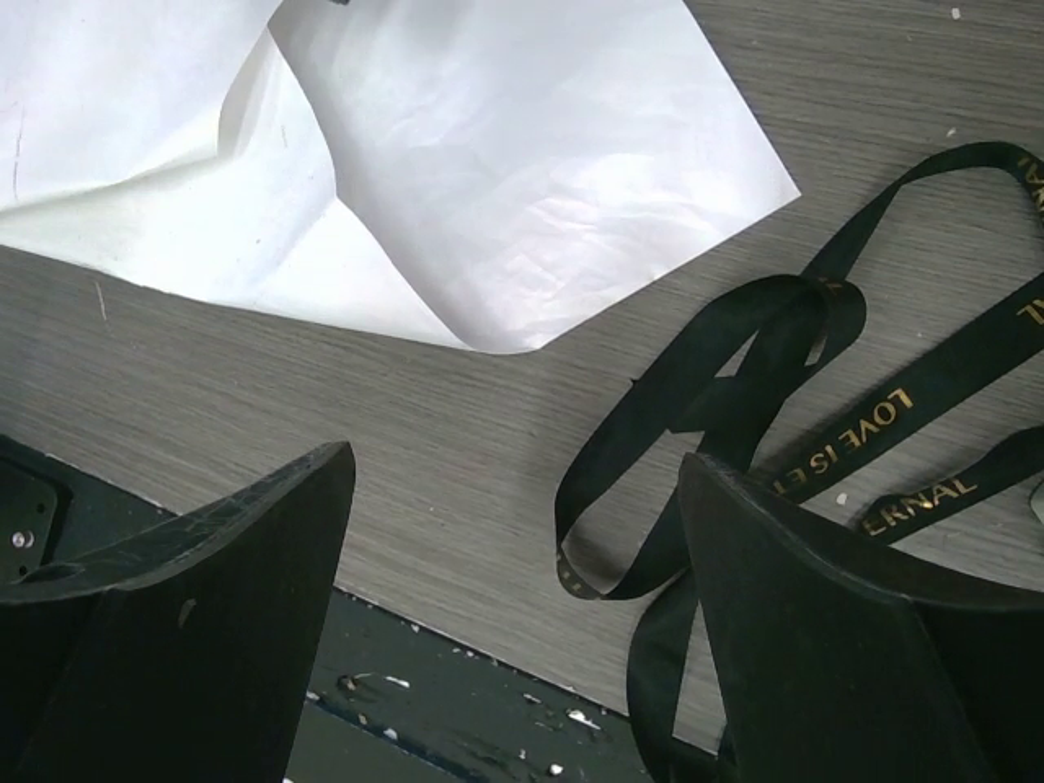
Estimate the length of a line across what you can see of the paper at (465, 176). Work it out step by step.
Physical size ≈ 34.0 cm
Opposite edges: (70, 176), (788, 176)
Size in the image = 788 − 70 = 718 px
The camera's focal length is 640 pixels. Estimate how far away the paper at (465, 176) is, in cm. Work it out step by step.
Depth = focal length × physical size ÷ size in the image = 640 × 34.0 ÷ 718 = 30.3 cm
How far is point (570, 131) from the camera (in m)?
0.306
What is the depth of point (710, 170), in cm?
29.0
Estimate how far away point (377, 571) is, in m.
0.327
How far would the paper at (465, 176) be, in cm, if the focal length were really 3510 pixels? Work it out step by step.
Depth = focal length × physical size ÷ size in the image = 3510 × 34.0 ÷ 718 = 166.2 cm
